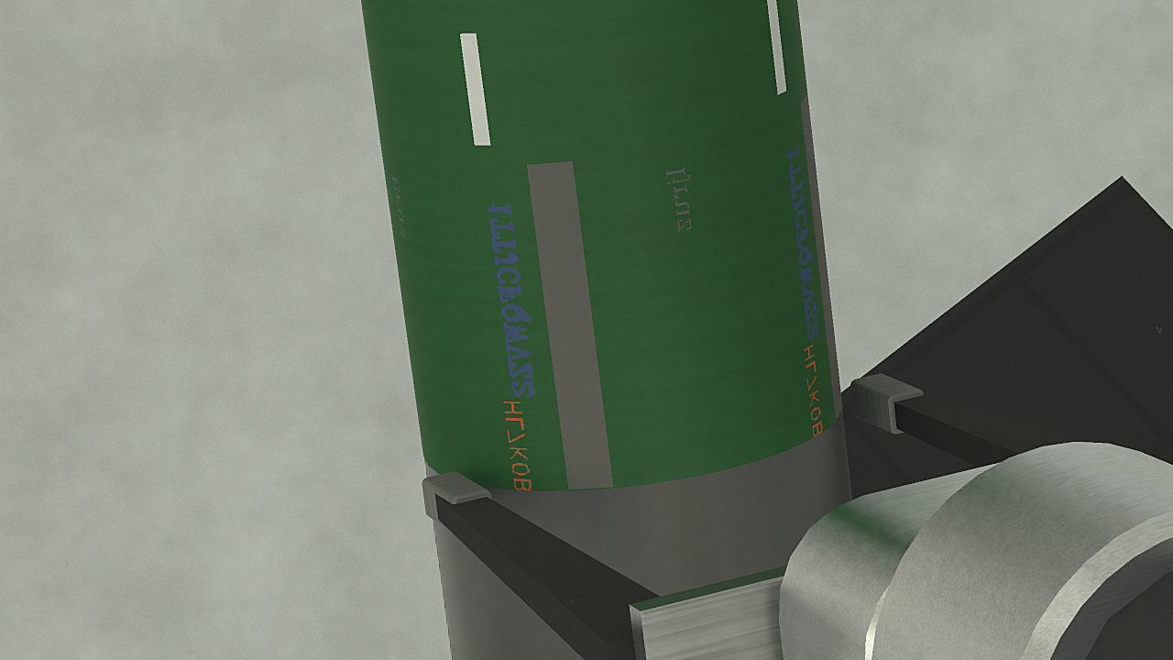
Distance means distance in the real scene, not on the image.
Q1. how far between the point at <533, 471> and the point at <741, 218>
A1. 2.6 inches.

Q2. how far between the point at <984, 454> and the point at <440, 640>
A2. 37.7 inches.

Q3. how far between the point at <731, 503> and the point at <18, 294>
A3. 40.6 inches.

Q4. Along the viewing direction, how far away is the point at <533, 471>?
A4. 32.2 inches.

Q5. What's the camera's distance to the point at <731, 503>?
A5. 32.2 inches.

